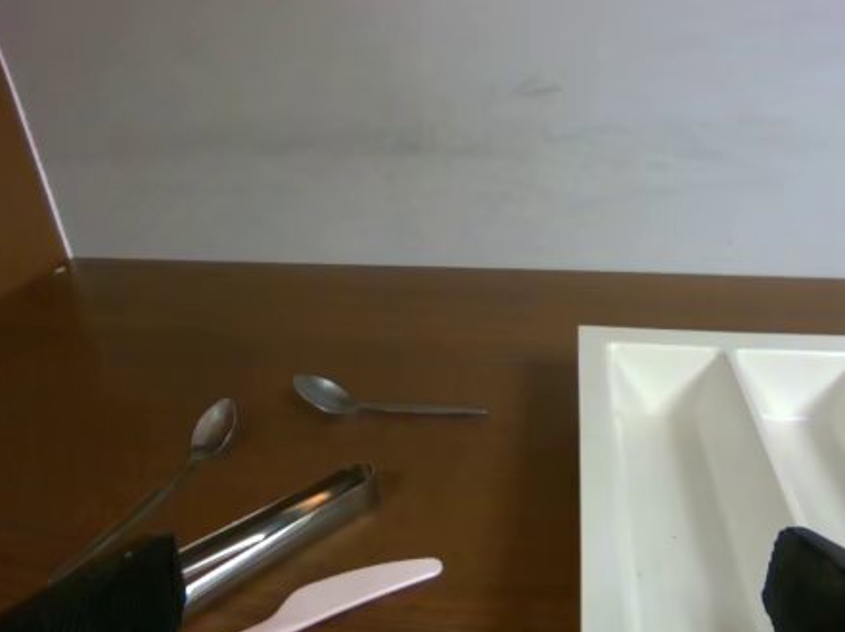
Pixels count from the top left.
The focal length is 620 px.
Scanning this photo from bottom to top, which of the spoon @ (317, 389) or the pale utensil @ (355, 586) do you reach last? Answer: the spoon
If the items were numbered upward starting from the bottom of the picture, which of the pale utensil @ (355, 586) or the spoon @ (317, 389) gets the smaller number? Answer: the pale utensil
